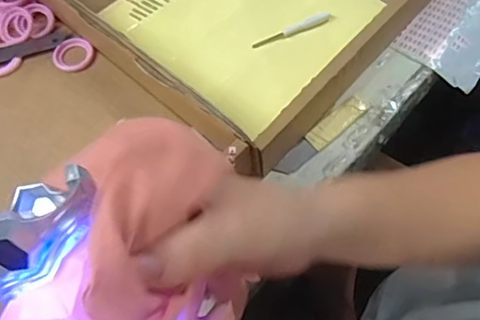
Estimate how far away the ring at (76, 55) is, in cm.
49.2
